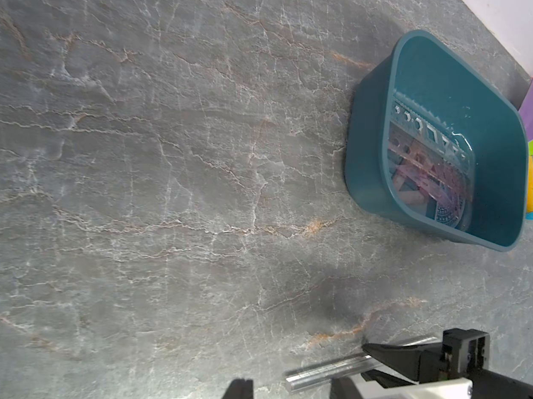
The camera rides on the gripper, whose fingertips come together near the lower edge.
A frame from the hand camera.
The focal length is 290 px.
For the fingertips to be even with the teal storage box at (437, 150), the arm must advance 0.301 m.
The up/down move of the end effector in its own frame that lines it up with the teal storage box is 0.010 m up.
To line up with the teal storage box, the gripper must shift right.
